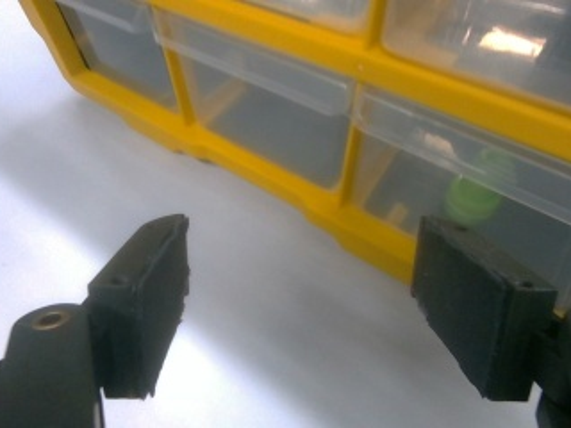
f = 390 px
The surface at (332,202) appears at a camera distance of 223 millimeters.
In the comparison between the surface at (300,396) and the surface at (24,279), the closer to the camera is the surface at (300,396).
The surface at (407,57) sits 139 millimeters from the camera.
